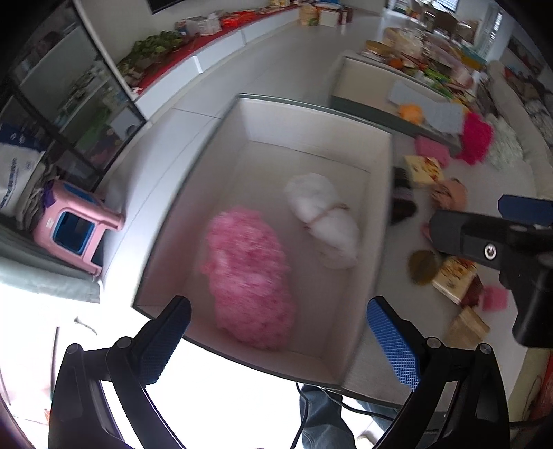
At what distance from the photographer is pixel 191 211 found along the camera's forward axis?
22.8 cm

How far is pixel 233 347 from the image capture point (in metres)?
0.171

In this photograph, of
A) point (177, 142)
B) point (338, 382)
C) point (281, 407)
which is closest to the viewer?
point (338, 382)

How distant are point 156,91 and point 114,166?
547 millimetres

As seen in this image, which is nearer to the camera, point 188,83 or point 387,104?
point 387,104

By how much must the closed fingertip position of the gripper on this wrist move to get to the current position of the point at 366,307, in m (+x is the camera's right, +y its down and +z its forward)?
(0.071, 0.023, 0.025)

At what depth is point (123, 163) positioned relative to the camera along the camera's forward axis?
3.371ft

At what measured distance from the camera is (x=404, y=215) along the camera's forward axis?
24.5cm

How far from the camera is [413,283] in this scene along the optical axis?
24.5cm

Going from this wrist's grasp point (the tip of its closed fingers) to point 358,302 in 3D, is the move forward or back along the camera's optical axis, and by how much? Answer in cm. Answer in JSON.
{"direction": "forward", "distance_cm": 4.3}

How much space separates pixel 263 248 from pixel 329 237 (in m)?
0.070

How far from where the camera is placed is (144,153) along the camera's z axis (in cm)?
103.0

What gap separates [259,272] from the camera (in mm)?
193

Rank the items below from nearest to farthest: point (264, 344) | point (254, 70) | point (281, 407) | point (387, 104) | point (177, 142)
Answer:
point (264, 344) → point (387, 104) → point (281, 407) → point (177, 142) → point (254, 70)

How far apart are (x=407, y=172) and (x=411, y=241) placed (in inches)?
4.51

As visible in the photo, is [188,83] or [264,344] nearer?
[264,344]

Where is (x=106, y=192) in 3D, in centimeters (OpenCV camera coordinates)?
(-105.2, -27.1, 97.6)

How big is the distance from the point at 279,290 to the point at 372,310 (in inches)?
4.43

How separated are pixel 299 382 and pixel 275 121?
0.298 meters

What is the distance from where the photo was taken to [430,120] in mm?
314

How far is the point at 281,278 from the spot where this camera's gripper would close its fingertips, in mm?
72

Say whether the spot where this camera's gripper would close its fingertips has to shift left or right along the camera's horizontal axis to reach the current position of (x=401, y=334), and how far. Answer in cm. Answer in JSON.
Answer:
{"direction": "right", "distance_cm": 4.9}

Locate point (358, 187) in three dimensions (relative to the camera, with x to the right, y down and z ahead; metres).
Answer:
(0.114, -0.070, 0.287)

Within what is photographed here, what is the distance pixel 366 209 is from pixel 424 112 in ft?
1.048

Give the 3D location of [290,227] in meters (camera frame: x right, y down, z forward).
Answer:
(0.015, -0.011, 0.271)

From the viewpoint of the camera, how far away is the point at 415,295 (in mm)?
240
